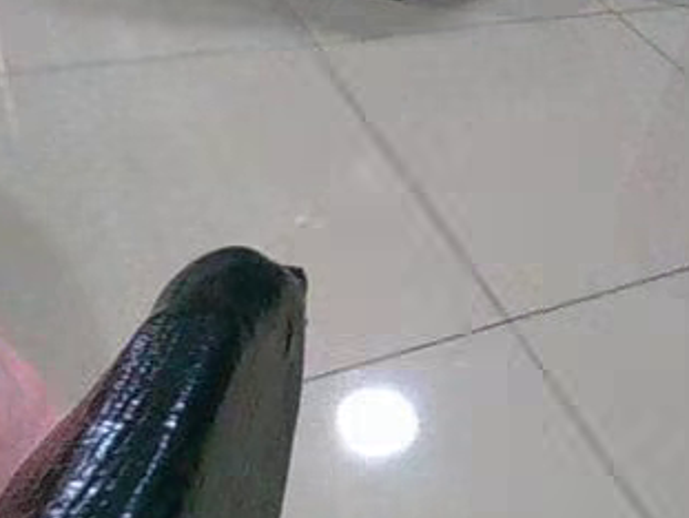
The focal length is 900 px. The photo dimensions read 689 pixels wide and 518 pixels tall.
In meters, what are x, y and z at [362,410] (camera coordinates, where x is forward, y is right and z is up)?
(0.815, 0.018, -0.135)

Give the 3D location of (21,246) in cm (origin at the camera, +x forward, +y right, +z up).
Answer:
(90.7, -30.3, 1.3)

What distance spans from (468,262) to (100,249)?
0.368 m

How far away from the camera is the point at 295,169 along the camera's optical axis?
102.8cm

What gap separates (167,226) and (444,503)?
401 mm

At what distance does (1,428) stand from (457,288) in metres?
0.476

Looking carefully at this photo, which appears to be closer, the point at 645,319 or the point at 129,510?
the point at 129,510

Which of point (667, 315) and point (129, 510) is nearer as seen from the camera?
point (129, 510)

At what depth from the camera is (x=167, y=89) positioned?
110.8cm

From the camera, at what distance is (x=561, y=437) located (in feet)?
2.656

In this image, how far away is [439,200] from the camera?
3.328 feet

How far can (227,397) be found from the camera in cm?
7.3

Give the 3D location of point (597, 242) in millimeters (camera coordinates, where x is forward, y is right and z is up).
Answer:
(987, 285, 18)

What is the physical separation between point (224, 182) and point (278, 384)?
92.3 centimetres

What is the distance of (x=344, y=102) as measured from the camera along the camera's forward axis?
112.7 cm

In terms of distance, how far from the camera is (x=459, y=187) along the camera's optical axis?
1.033 meters

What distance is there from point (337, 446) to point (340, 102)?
49.1cm

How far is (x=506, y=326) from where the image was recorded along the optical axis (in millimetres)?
894

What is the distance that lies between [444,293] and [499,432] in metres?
0.168

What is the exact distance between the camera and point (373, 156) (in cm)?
105.7
